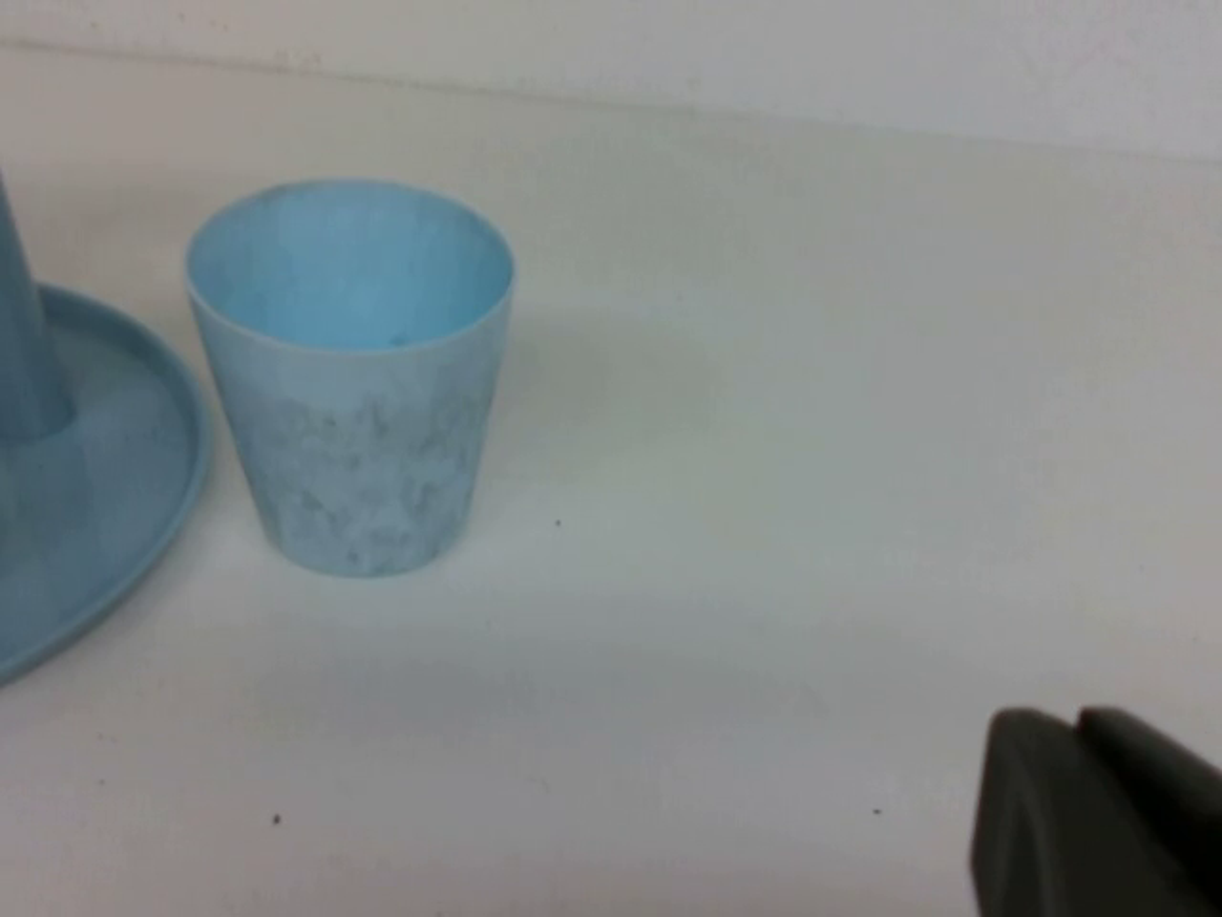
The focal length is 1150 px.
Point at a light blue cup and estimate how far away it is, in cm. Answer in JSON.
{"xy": [358, 373], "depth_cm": 25.5}
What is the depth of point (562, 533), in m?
0.343
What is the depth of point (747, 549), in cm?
34.8
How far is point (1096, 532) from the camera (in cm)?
37.4
